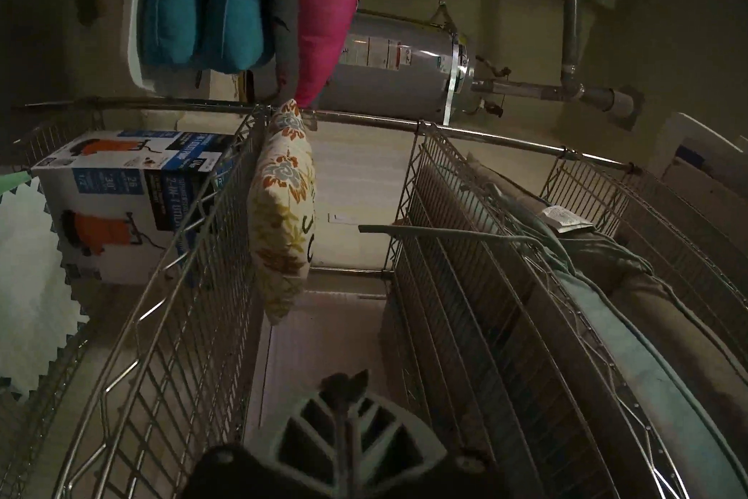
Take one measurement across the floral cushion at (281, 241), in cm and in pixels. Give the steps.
Physical size: about 41.3 cm
Edges: (281, 106), (281, 319)
Apparent size = 319 - 106 = 213 px
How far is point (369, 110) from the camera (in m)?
2.306
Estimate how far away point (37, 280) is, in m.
0.493
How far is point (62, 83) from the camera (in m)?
1.154
